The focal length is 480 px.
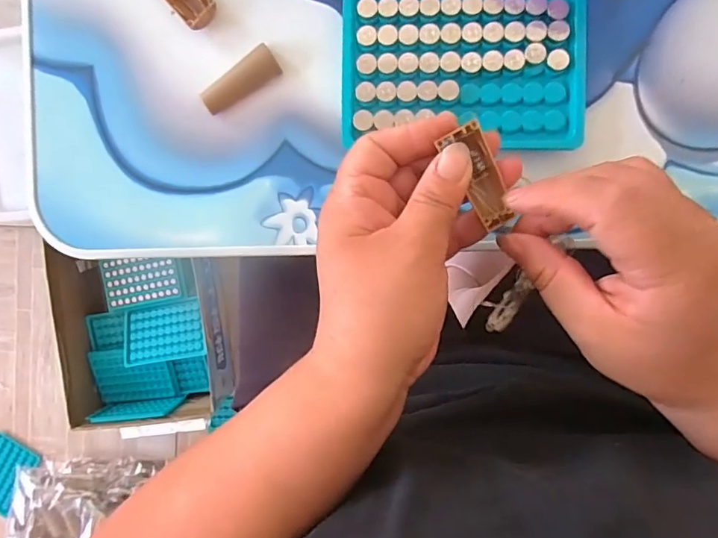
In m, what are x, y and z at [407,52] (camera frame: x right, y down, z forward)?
(0.027, -0.122, 0.267)

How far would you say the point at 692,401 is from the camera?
21.7 centimetres

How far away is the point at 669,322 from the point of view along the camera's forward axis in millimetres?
191

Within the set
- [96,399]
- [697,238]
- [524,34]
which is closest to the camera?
[697,238]

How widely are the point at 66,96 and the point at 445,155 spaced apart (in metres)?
0.234

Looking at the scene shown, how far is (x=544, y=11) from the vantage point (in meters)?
0.265

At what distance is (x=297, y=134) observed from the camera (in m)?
0.282

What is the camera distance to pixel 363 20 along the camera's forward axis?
266 millimetres

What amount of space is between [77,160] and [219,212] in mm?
95

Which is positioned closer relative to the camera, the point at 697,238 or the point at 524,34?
the point at 697,238

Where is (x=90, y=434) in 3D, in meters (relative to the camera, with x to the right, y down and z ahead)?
(-0.481, 0.295, 0.831)

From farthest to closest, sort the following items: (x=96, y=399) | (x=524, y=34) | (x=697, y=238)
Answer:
1. (x=96, y=399)
2. (x=524, y=34)
3. (x=697, y=238)

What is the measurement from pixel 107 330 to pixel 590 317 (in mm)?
746

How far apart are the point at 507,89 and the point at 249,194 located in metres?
0.160

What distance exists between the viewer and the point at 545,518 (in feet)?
0.616

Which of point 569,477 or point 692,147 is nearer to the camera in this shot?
point 569,477

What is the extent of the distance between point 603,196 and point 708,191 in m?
0.149

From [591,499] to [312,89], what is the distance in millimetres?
243

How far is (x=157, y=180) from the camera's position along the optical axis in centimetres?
28.2

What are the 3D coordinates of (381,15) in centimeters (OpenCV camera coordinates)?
(1.2, -14.3, 26.6)

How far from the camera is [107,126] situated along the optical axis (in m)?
0.282

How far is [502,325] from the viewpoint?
0.250 meters

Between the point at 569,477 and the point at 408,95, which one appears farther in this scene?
the point at 408,95
